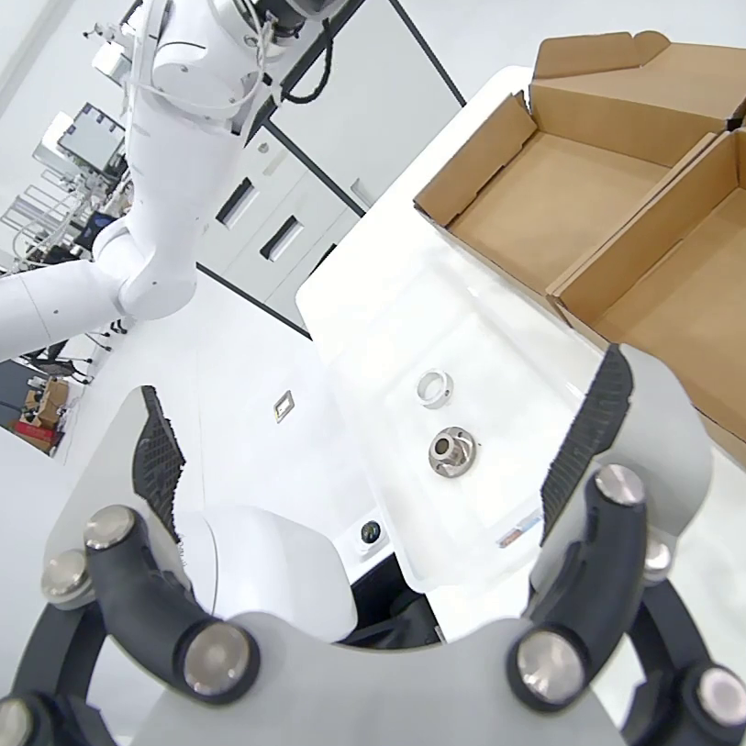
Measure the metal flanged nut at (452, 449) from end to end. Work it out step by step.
Physical span ~ 5.5 cm
Edges: (440, 475), (463, 429)
Apparent span = sqrt((463 - 440)**2 + (475 - 429)**2) = 51 px
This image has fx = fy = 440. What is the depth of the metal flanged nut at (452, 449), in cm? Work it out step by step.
Depth = focal length * physical span / apparent span = 440 * 5.5 / 51 = 47.5 cm
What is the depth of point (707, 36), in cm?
136.1
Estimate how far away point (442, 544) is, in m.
0.45
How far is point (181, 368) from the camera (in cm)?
337.8
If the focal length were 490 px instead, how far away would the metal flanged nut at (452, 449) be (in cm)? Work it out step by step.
Depth = focal length * physical span / apparent span = 490 * 5.5 / 51 = 52.8 cm
